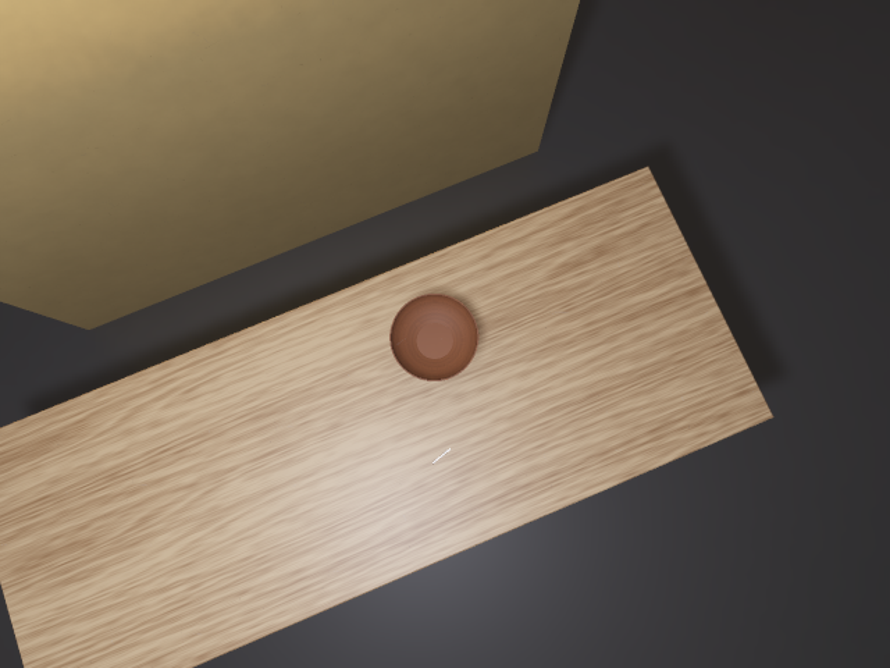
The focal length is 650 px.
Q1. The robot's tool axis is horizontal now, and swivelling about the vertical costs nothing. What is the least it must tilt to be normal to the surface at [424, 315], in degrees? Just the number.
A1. 60

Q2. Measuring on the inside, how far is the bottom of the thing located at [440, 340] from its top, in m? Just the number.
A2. 0.043

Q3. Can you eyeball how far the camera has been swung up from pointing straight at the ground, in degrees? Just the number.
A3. 10

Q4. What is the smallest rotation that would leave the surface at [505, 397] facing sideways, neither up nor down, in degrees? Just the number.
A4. 90

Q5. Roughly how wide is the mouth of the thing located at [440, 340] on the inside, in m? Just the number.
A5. 0.153

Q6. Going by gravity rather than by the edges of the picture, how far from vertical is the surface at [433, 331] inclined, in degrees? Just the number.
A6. 90

